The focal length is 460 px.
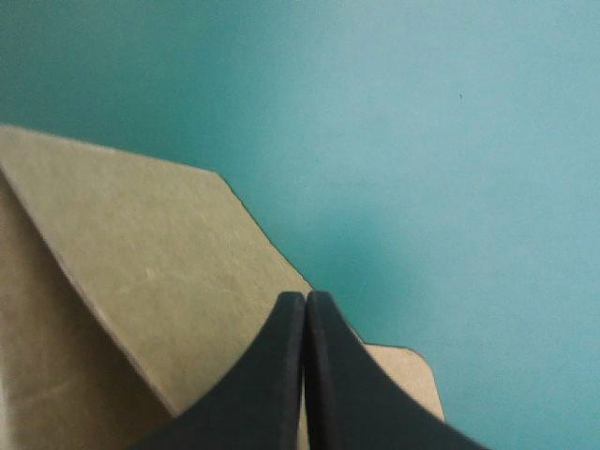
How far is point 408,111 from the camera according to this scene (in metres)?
0.272

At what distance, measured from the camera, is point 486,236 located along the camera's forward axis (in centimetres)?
26.4

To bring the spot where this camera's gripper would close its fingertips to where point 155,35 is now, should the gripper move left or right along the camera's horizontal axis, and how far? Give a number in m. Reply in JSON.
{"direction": "left", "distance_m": 0.091}

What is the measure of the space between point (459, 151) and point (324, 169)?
7.8 centimetres

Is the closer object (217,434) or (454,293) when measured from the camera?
(217,434)

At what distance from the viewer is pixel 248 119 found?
0.283 meters

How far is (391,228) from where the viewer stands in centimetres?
27.1

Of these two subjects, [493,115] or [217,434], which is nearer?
[217,434]

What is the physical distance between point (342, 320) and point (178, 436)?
0.049 metres

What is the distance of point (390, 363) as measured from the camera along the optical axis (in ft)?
0.878

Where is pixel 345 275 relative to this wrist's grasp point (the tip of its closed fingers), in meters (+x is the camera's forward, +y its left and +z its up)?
(0.151, -0.026, -0.010)

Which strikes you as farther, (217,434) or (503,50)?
(503,50)

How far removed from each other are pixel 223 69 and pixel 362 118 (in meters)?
0.091

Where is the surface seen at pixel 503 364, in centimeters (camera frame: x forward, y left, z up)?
(26.1, -11.5, -9.0)

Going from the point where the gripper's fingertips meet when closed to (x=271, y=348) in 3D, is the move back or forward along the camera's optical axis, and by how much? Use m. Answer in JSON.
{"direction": "back", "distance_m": 0.033}

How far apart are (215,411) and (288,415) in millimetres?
11

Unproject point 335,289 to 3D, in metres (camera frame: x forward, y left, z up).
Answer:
(0.274, -0.021, -0.051)

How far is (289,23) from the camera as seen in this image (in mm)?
282

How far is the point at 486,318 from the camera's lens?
26.3 centimetres

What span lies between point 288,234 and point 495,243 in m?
0.119

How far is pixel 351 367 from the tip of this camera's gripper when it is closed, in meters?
0.040

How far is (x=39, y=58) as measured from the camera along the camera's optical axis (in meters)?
0.300

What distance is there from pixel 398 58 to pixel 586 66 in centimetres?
10.3

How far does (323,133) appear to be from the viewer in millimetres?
278

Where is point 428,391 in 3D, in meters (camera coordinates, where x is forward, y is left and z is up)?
(0.264, -0.074, -0.107)
